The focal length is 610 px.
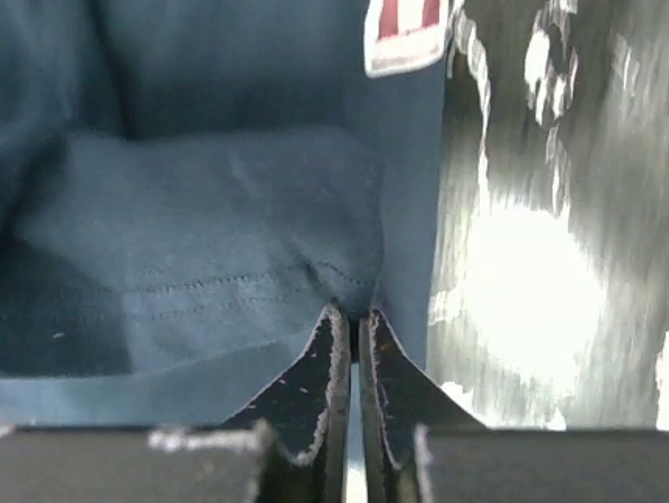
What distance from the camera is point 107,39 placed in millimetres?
199

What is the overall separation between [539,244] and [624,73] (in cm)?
5.8

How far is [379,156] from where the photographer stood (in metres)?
0.188

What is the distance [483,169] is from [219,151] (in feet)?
0.271

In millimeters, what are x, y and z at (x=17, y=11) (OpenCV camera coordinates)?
(-100, -76, 193)

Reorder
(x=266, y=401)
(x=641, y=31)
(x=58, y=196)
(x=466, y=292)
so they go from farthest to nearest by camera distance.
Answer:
(x=466, y=292)
(x=58, y=196)
(x=641, y=31)
(x=266, y=401)

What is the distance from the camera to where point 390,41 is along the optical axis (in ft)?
0.573

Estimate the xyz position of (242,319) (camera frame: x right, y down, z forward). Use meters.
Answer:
(-0.026, 0.020, 0.178)

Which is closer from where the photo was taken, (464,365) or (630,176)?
(630,176)

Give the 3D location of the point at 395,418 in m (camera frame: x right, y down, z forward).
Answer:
(0.008, 0.022, 0.080)

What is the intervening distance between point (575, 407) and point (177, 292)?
14.6 centimetres

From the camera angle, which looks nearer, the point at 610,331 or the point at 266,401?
the point at 266,401

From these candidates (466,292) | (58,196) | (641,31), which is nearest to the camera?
(641,31)

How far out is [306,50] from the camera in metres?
0.183

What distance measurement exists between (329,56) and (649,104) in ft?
0.307

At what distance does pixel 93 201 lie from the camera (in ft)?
0.609

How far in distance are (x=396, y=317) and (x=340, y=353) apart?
4.20 inches

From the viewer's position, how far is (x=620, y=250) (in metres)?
0.188

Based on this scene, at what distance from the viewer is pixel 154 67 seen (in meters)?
0.198

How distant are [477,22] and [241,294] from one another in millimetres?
104

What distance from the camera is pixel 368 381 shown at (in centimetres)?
9.7

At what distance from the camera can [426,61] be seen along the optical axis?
0.585ft
